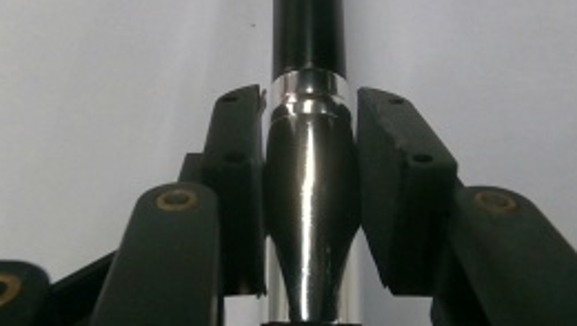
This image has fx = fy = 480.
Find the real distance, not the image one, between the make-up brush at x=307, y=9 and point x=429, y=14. 61 millimetres
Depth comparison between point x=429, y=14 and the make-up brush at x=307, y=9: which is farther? point x=429, y=14
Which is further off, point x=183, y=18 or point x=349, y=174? point x=183, y=18
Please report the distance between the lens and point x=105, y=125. 159 millimetres
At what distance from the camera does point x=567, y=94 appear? 147 millimetres
